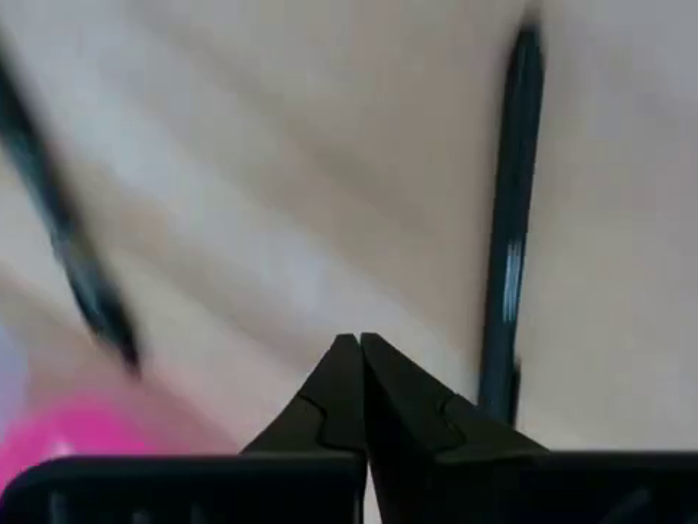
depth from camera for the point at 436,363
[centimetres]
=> 16.0 centimetres.
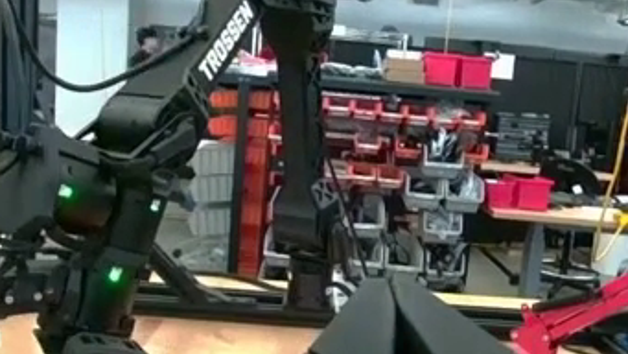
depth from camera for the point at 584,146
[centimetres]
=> 491.9 centimetres.
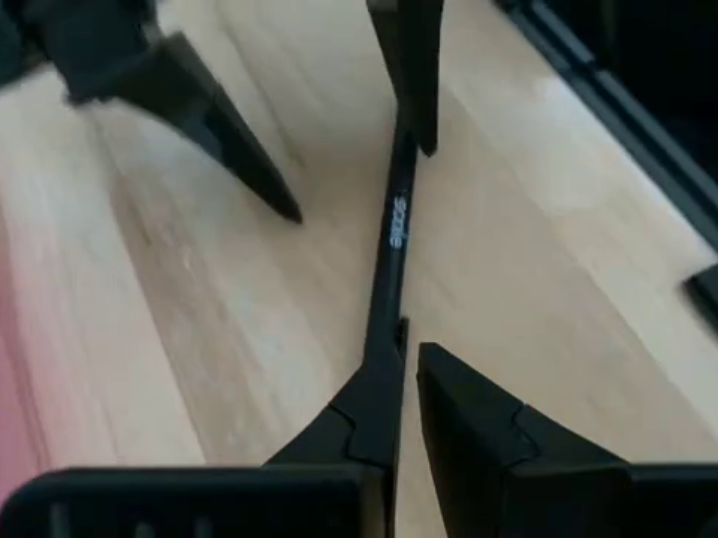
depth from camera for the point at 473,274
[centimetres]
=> 17.2 centimetres.
